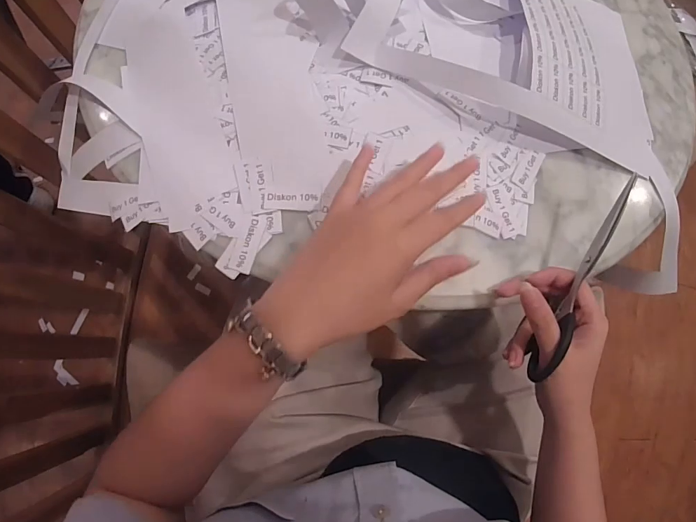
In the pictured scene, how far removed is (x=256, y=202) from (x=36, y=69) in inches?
21.91

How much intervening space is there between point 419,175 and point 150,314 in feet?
2.98

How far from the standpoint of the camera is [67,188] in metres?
0.33

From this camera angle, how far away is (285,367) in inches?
8.71

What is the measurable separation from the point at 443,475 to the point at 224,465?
0.20 metres

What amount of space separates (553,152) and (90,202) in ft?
1.24

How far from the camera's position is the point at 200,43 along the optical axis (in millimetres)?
317

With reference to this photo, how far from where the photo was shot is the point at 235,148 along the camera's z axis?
0.30 m

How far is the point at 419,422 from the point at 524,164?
0.26 m

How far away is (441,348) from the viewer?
1.330 ft

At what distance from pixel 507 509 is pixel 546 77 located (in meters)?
0.35

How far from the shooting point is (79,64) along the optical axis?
318 mm

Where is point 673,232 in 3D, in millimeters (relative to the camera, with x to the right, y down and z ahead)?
(309, -34, 323)

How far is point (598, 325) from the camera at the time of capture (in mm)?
249

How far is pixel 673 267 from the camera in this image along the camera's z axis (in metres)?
0.34

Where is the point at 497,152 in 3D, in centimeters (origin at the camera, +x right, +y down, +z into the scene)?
(11.3, -8.4, 30.9)

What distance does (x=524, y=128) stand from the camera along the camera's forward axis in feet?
1.02

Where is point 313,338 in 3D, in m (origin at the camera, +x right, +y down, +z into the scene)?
(-0.018, 0.040, 0.219)
